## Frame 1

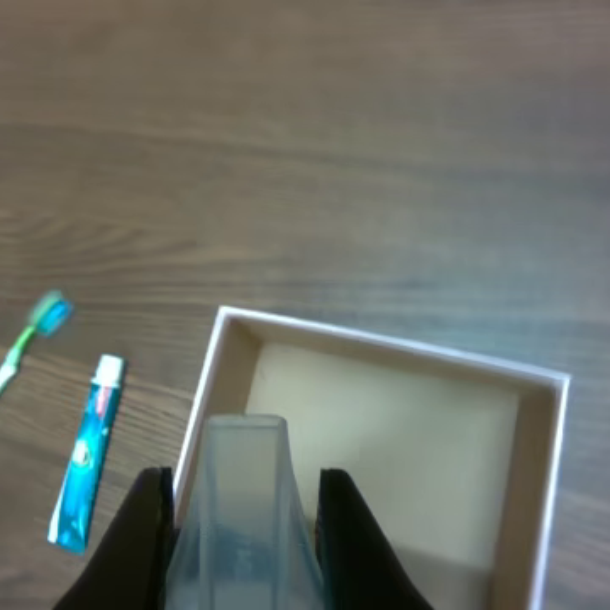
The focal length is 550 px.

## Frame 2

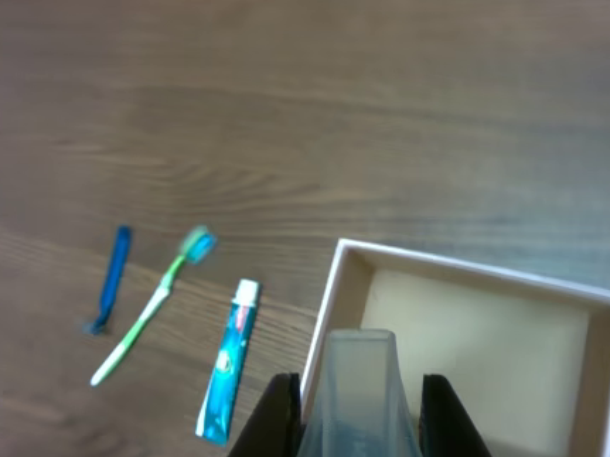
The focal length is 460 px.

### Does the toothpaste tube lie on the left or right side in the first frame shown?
left

